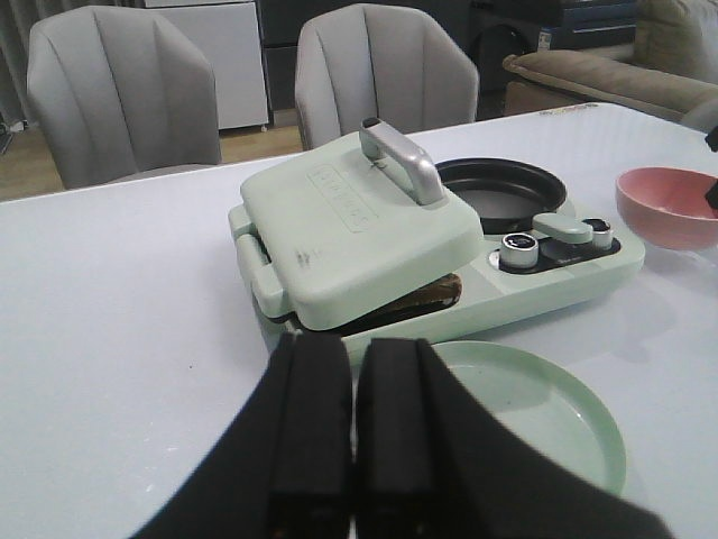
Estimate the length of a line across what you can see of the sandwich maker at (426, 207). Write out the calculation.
Actual span ~ 17.5 cm
Edges: (407, 138), (463, 334)
Span in pixels = sqrt((463 - 407)**2 + (334 - 138)**2) = 204 px
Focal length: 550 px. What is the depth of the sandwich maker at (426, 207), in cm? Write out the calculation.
Distance = focal length * actual span / span in pixels = 550 * 17.5 / 204 = 47.2 cm
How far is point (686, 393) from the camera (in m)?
0.443
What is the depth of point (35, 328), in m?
0.542
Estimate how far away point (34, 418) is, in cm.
44.0
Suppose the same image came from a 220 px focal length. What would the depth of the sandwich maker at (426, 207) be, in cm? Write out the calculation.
Distance = focal length * actual span / span in pixels = 220 * 17.5 / 204 = 18.9 cm
